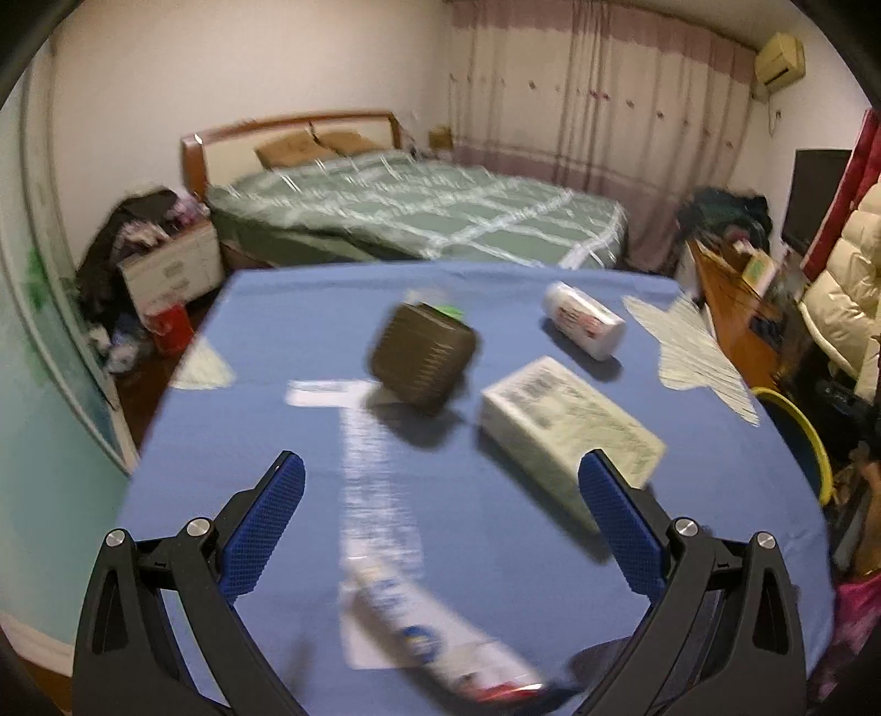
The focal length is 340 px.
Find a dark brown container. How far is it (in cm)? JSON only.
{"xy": [424, 358], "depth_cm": 22.4}
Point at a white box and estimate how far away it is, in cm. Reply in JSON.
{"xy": [567, 424], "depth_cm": 20.2}
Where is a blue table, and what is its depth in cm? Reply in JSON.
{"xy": [276, 342], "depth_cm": 28.9}
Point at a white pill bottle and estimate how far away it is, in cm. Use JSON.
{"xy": [584, 327], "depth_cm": 29.7}
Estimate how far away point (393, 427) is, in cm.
23.4
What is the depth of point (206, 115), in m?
1.28
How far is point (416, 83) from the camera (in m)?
2.42
